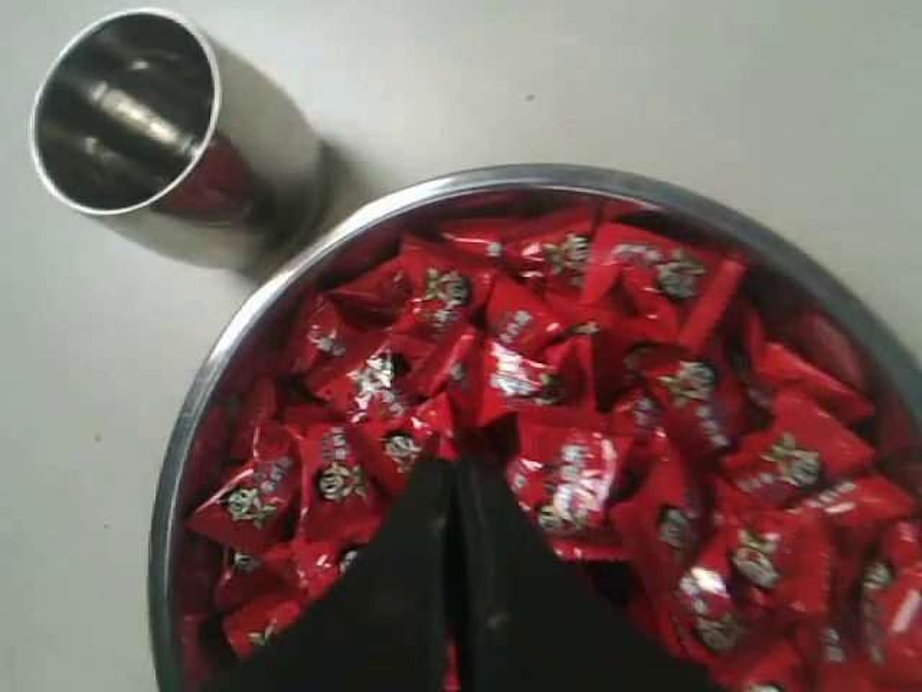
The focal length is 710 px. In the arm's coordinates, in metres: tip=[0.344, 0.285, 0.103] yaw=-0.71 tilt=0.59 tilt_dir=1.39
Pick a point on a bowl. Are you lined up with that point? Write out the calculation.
Bowl: at (840, 335)
Going straight down, the gripper lands at: (543, 472)
Error right in the image ≈ 0.077 m
Error up in the image ≈ 0.037 m
Image right, in the arm's axes = (cos(yaw), sin(yaw)) = (cos(-0.71), sin(-0.71)) = (0.758, -0.652)
Image up, in the arm's axes = (-sin(yaw), cos(yaw)) = (0.652, 0.758)
Move = error right × image right + error up × image up = 0.077 × (0.758, -0.652) + 0.037 × (0.652, 0.758) = (0.082, -0.022) m
New position = tip + move = (0.344, 0.285) + (0.082, -0.022) = (0.426, 0.263) m
Distance to move = √(0.082² + (-0.022)²) = 0.085 m
Lined up (within 0.02 m)? 0.085 ≥ 0.02, so no
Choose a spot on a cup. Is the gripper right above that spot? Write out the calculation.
Cup: at (162, 137)
Going straight down, the gripper lands at: (543, 472)
Error right in the image ≈ -0.132 m
Error up in the image ≈ 0.109 m
Image right, in the arm's axes = (cos(yaw), sin(yaw)) = (cos(-0.71), sin(-0.71)) = (0.758, -0.652)
Image up, in the arm's axes = (-sin(yaw), cos(yaw)) = (0.652, 0.758)
Move = error right × image right + error up × image up = -0.132 × (0.758, -0.652) + 0.109 × (0.652, 0.758) = (-0.029, 0.169) m
New position = tip + move = (0.344, 0.285) + (-0.029, 0.169) = (0.315, 0.454) m
Distance to move = √((-0.029)² + 0.169²) = 0.171 m
Lined up (within 0.02 m)? 0.171 ≥ 0.02, so no
